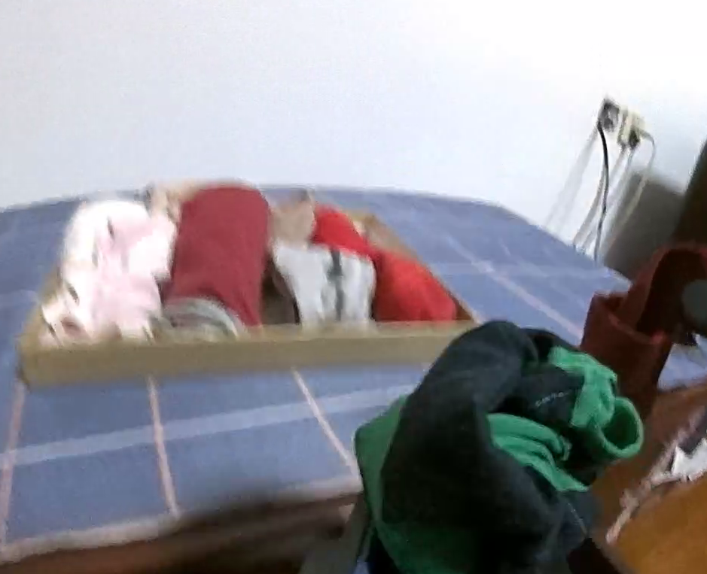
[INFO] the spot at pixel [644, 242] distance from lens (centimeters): 119
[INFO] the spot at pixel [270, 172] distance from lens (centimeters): 72
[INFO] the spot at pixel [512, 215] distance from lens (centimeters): 86
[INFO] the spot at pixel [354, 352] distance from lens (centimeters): 30
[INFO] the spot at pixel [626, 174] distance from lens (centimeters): 102
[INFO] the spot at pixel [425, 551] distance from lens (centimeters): 8
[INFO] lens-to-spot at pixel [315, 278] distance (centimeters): 33
